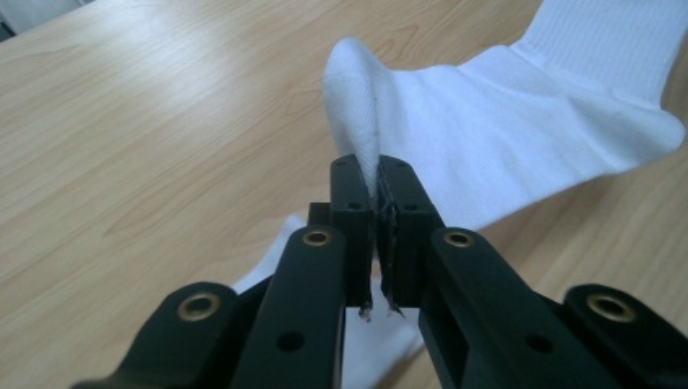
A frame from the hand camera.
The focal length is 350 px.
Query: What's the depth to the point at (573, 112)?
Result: about 6.7 inches
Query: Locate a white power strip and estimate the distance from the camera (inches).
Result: not found
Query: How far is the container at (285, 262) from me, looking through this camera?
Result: not in frame
